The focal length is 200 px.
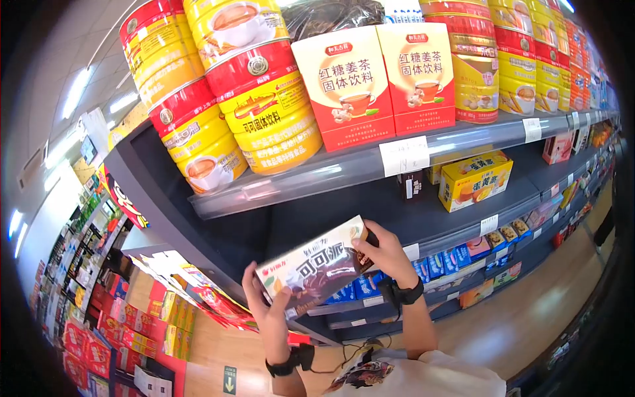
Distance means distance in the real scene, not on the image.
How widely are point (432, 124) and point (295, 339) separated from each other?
1.250 metres

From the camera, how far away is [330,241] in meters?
0.363

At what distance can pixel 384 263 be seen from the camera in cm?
33.9

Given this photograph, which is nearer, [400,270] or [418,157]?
[418,157]

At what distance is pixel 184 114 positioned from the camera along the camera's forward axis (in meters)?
0.227

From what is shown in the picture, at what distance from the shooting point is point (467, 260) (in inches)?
21.11

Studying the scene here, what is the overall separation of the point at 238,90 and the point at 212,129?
8.6 cm

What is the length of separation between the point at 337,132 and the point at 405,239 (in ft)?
1.852

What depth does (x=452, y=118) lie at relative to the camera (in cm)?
24.0

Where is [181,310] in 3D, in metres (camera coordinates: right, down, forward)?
(-1.329, 1.149, 1.383)

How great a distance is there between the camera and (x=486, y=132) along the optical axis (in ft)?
0.782

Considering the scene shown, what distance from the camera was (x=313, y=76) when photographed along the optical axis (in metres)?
0.211

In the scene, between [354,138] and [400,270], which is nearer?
[354,138]

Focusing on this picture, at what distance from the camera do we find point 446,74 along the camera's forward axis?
0.199m

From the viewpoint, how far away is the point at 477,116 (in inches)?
9.04

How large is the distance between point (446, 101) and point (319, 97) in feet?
0.591

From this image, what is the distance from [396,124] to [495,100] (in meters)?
0.189

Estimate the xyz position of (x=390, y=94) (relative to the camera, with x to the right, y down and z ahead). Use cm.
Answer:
(9.1, -12.5, 22.8)

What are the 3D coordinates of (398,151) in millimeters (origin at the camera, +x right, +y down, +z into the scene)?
(107, -55, 256)

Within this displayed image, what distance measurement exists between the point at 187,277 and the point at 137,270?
2.863m

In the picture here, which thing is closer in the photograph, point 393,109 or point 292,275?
point 393,109
